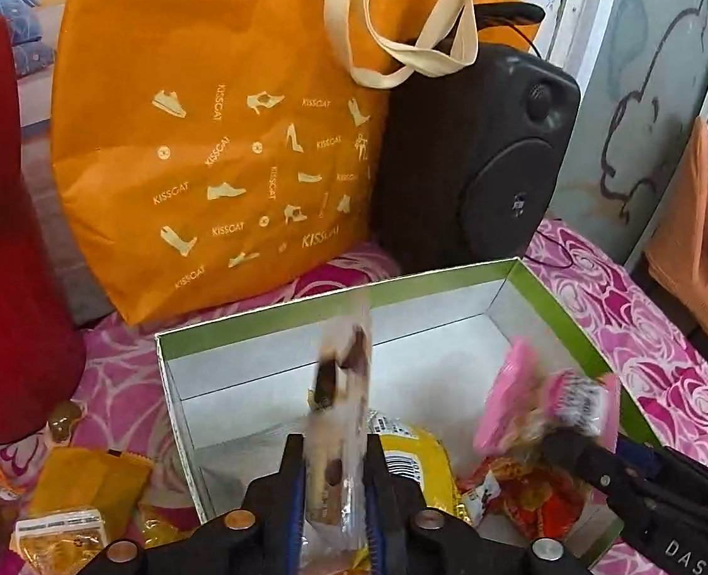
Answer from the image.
Determine whether the orange tote bag at pixel x=219, y=123 is positioned farther from the camera than the black speaker at pixel x=477, y=155. no
How far into the scene is the point at x=613, y=132, counting from the camera? Round it. Its depth is about 57 cm.
Tell me the distance between the camera and the red pack at pixel x=540, y=501. Round it. 19 cm from the camera.
What's the depth to the point at x=504, y=471? Round it. I'd say 20 cm.
depth from camera for the yellow pack at pixel x=414, y=463
Round it. 16 cm from the camera.
Estimate the depth separation of the green-rimmed white box at pixel x=521, y=281 relative to the point at x=114, y=468. Round it. It's 13 cm deeper.
Distance from camera to the point at x=87, y=386: does it exceed 10 cm? yes
